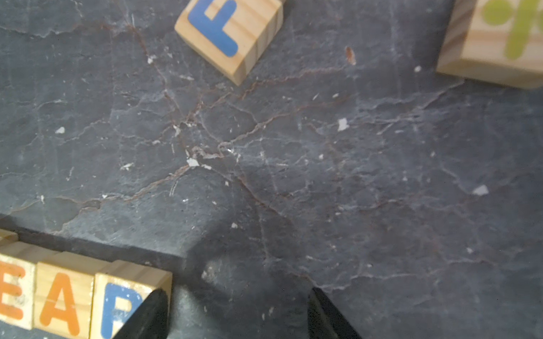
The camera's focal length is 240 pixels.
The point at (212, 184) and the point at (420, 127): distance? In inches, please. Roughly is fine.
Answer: 3 inches
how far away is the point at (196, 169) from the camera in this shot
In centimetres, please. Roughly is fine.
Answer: 10 centimetres
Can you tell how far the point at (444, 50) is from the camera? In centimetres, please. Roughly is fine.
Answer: 10 centimetres
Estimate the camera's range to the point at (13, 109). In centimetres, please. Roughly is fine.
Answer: 11 centimetres
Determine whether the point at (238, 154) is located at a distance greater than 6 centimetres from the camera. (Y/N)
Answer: Y
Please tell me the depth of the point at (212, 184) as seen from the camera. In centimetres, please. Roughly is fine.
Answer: 10 centimetres
